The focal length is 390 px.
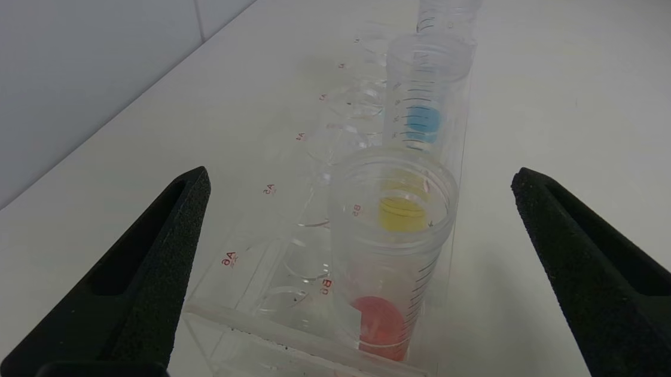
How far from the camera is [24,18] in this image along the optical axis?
0.223m

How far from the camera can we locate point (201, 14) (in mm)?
383

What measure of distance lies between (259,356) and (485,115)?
0.268m

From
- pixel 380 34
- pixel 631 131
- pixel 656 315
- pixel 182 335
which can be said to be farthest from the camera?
pixel 380 34

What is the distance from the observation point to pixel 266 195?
254 mm

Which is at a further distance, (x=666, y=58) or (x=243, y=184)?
(x=666, y=58)

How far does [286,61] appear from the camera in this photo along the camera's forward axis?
1.243ft

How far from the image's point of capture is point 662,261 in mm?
236

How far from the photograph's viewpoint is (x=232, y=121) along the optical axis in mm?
307

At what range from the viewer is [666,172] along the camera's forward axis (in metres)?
0.295

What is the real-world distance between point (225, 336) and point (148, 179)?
128 mm

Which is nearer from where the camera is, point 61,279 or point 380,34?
point 61,279

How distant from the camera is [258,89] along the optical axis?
0.341 meters

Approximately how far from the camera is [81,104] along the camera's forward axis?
27.2cm

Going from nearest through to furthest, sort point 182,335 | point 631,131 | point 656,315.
1. point 656,315
2. point 182,335
3. point 631,131

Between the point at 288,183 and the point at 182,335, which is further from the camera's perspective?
the point at 288,183

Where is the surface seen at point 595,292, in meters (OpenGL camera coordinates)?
(0.055, -0.022, -0.082)

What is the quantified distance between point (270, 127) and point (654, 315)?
27.0 cm

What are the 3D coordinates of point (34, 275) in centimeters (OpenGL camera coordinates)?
(-16.3, -4.7, -20.5)

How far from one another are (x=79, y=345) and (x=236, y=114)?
26.8cm

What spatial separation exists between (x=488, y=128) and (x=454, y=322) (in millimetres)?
181

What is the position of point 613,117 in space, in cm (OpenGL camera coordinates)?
(24.7, 6.3, -34.4)

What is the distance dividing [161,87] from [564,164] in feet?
1.104
